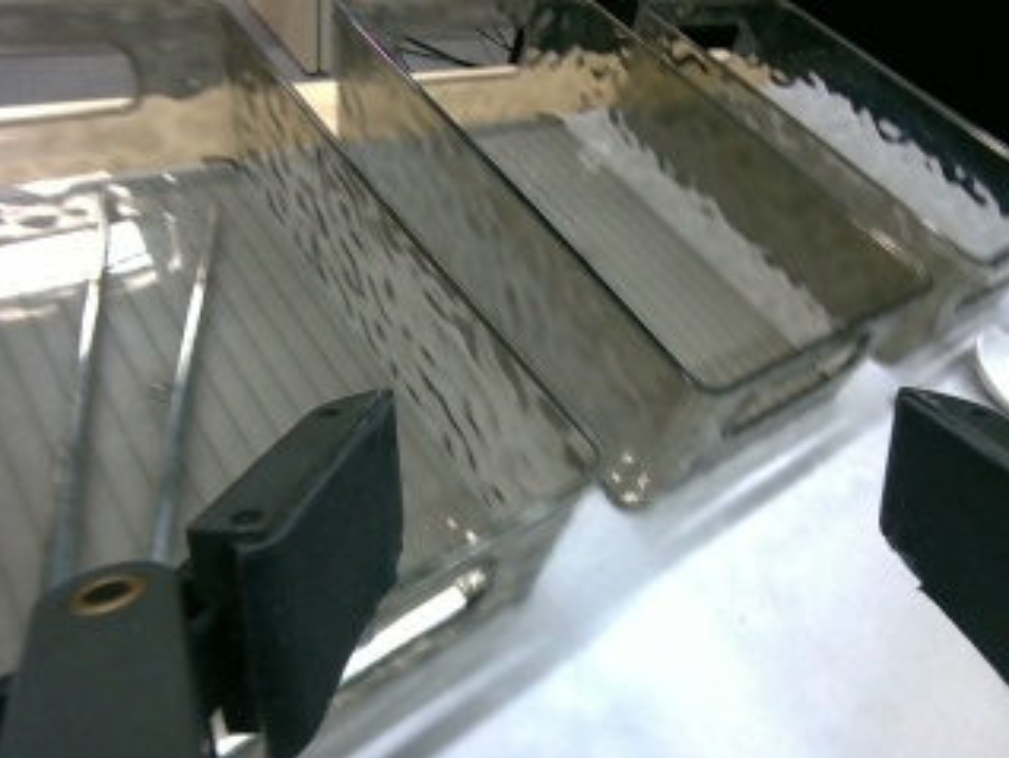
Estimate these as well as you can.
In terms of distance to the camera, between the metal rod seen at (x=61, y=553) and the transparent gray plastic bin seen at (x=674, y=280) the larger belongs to the transparent gray plastic bin.
